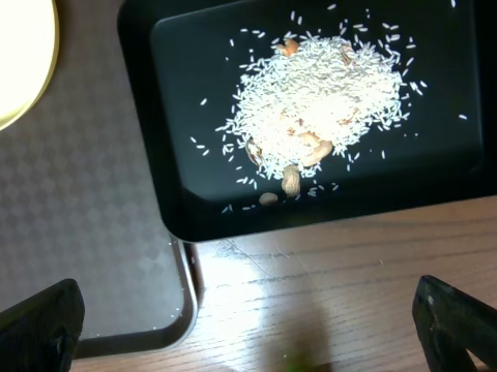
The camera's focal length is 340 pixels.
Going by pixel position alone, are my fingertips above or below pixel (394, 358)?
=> above
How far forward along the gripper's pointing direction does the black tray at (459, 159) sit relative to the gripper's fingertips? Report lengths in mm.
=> 185 mm
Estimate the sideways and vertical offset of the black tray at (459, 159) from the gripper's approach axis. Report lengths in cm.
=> right by 17.6 cm, down by 2.3 cm
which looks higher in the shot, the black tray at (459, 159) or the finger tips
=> the black tray at (459, 159)
